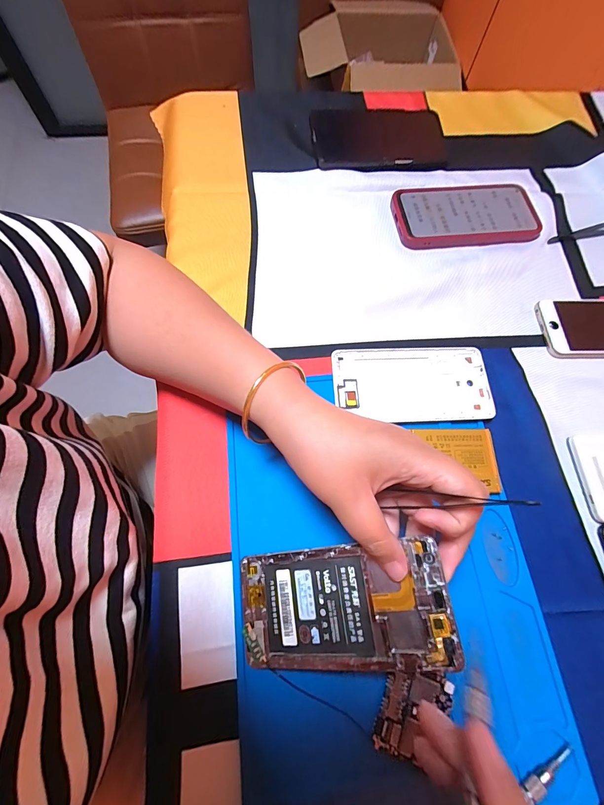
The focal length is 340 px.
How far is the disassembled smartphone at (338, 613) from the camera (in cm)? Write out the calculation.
Opposite edges: (242, 617), (452, 607)
Real size across the view ≈ 13.5 cm
Apparent size = √((452 − 242)² + (617 − 607)²) = 210 px
Depth = focal length × real size / apparent size = 340 × 13.5 / 210 = 21.9 cm
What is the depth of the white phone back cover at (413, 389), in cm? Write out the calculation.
Opposite edges: (333, 388), (490, 385)
Real size across the view ≈ 14.4 cm
Apparent size = √((490 − 333)² + (388 − 385)²) = 157 px
Depth = focal length × real size / apparent size = 340 × 14.4 / 157 = 31.2 cm
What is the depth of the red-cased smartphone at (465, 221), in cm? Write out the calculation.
Opposite edges: (394, 220), (536, 212)
Real size across the view ≈ 16.2 cm
Apparent size = √((536 − 394)² + (220 − 212)²) = 142 px
Depth = focal length × real size / apparent size = 340 × 16.2 / 142 = 38.8 cm
